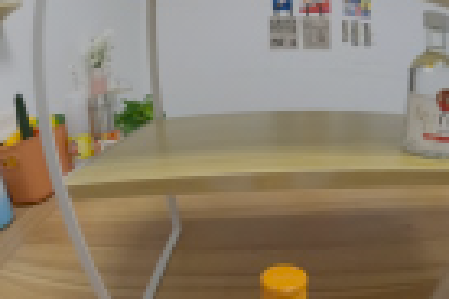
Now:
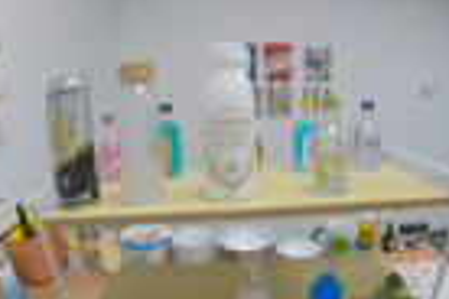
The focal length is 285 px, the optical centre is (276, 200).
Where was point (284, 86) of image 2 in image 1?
[321, 17]
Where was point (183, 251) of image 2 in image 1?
hidden
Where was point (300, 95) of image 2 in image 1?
[339, 28]
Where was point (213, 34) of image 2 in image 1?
out of view
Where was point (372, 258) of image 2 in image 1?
out of view
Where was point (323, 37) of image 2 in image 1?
out of view
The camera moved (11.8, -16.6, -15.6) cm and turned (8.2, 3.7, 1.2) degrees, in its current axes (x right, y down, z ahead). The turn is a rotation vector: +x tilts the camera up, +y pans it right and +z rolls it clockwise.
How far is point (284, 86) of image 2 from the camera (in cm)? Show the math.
Match in image 1: (321, 17)
Lens distortion: too large to triangulate
Depth by eye: about 194.4 cm
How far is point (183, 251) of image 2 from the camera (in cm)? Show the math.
Match in image 1: hidden, so can't triangulate
Depth by eye: about 68.3 cm
